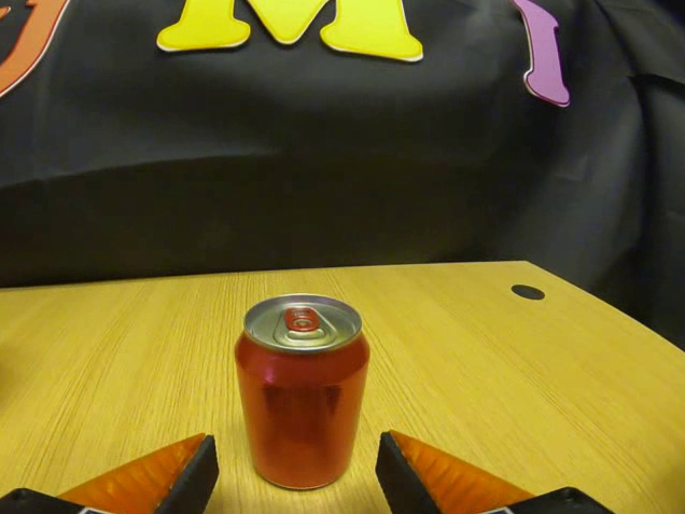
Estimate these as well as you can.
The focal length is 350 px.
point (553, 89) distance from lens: 46.7 centimetres
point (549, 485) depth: 13.7 centimetres
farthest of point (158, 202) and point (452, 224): point (452, 224)
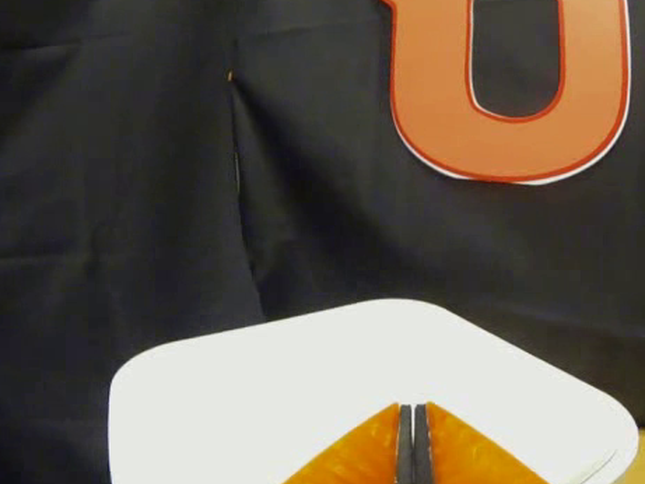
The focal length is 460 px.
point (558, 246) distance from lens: 39.1 centimetres
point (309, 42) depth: 55.1 centimetres
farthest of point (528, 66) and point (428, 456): point (528, 66)
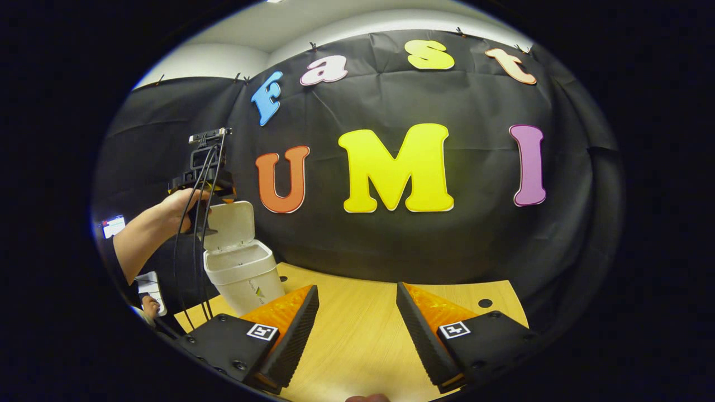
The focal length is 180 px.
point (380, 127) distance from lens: 55.2 centimetres
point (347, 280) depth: 71.4 centimetres
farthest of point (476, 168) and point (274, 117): point (274, 117)
